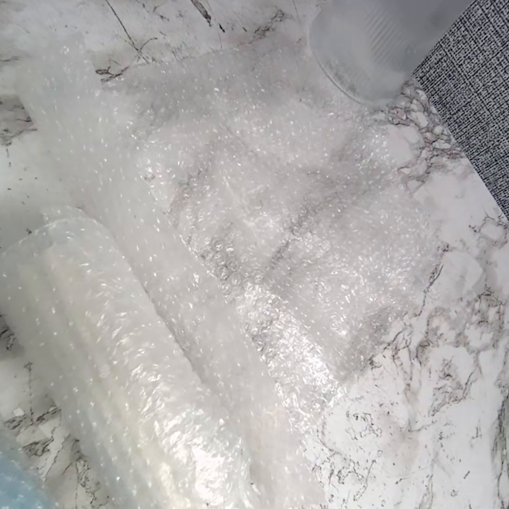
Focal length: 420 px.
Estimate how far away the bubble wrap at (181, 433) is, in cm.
20.9
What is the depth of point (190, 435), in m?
0.20
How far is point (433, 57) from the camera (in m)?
0.59
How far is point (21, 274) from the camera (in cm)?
20.8
